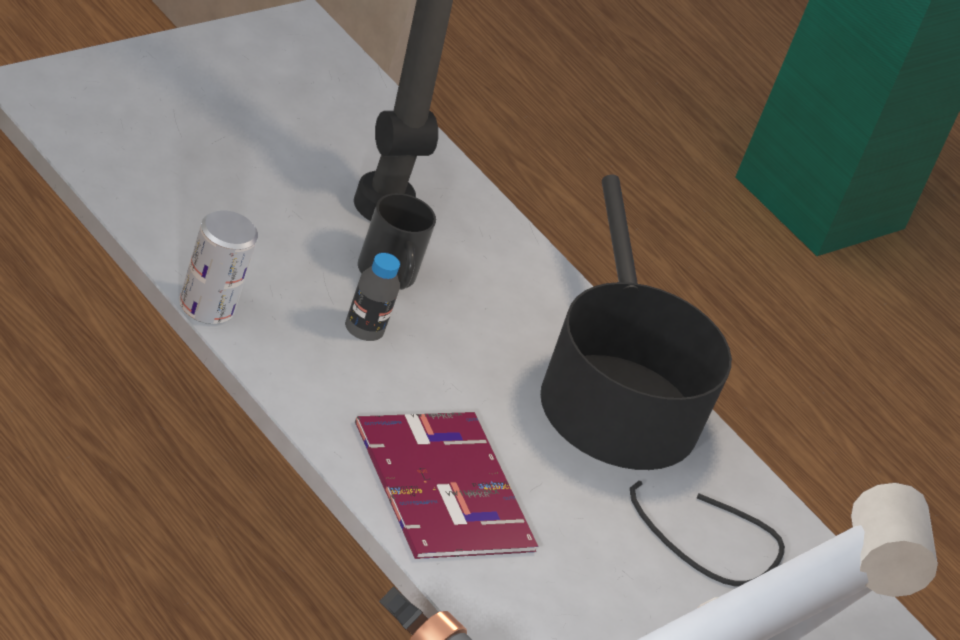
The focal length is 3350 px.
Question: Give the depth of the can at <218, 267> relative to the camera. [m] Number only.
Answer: 3.79

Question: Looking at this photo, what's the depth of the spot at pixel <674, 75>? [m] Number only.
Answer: 5.77

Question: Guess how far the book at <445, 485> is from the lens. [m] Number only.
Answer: 3.74

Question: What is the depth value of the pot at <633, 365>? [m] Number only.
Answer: 4.00

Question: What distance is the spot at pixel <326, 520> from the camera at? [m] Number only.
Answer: 4.68

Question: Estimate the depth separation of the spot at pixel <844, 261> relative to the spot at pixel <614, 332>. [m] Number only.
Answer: 1.52

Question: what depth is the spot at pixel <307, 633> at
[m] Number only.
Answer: 4.51

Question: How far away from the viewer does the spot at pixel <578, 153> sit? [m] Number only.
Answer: 5.52

